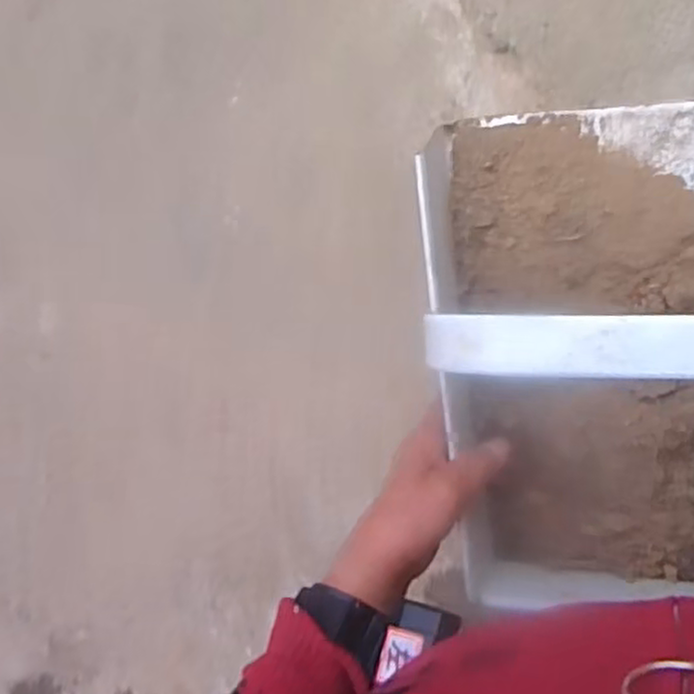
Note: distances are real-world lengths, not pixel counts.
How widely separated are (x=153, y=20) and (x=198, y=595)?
3.808 ft

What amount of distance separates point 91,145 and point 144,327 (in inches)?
15.17

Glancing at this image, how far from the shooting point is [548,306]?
456mm

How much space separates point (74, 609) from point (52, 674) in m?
0.143

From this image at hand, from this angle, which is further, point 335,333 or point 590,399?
point 335,333

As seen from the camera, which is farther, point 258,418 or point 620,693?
point 258,418

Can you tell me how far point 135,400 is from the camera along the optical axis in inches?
60.15

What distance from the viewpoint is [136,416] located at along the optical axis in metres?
1.520

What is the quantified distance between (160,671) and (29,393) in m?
0.618

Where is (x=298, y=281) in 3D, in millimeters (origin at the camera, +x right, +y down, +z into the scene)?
(-90, -125, 1433)

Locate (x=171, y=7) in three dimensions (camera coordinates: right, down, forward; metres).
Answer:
(-0.354, -0.696, 1.571)

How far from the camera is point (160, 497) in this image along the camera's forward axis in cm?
149.3

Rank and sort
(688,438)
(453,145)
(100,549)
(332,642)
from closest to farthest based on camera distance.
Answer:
1. (332,642)
2. (688,438)
3. (453,145)
4. (100,549)

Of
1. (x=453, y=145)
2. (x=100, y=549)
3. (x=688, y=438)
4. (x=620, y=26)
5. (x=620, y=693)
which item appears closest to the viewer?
(x=620, y=693)

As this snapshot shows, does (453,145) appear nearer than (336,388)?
Yes

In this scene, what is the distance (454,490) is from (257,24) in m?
1.334

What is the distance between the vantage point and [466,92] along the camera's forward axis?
1.356 m

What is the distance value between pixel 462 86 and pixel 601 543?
1100 millimetres

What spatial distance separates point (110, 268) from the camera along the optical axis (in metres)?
1.560

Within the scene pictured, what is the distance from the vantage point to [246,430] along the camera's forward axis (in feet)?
4.732

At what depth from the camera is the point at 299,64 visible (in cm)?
147.0

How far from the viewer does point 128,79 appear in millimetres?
1543

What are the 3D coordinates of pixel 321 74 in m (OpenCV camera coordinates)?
(-0.045, -0.528, 1.452)
